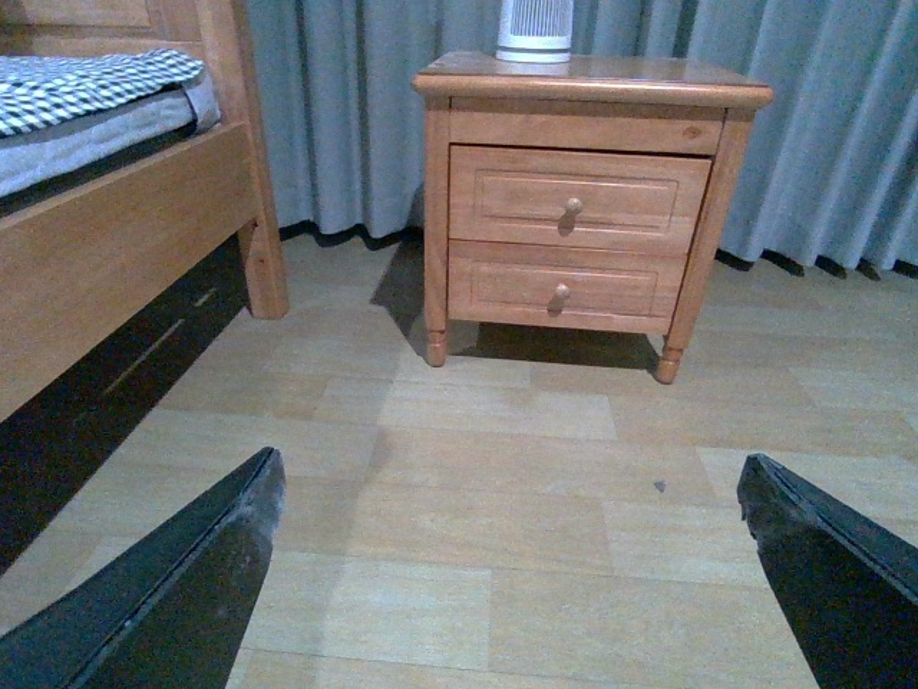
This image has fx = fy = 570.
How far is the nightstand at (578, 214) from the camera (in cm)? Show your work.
Actual span ≈ 42.7 cm
Edge pixels: (424, 203), (722, 225)
Span in pixels = √((722 − 424)² + (225 − 203)²) = 299 px
Distance = focal length × actual span / span in pixels = 570 × 42.7 / 299 = 81.4 cm
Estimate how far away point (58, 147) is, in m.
0.58
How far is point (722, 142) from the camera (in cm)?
75.1
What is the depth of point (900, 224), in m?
1.29
